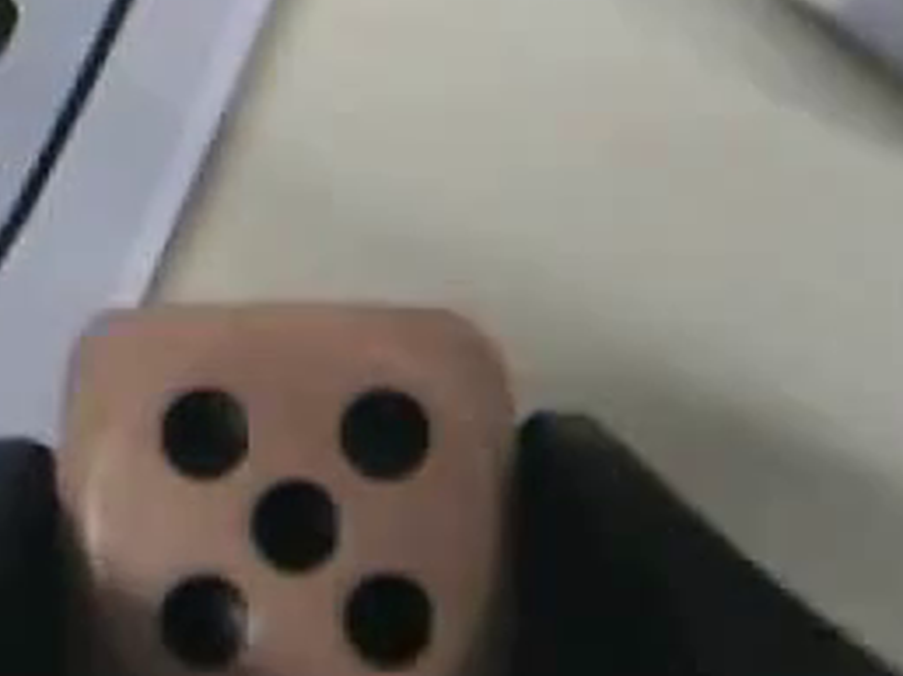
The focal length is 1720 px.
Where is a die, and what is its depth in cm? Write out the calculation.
Pixel: (278, 471)
Edges: (68, 532), (509, 532)
Span in the image = 509 - 68 = 441 px
Physical span ≈ 2.8 cm
Distance from the camera = focal length × physical span / span in the image = 1720 × 2.8 / 441 = 10.9 cm
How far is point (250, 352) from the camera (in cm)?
11.3
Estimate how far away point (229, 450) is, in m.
0.113
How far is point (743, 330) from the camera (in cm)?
18.8
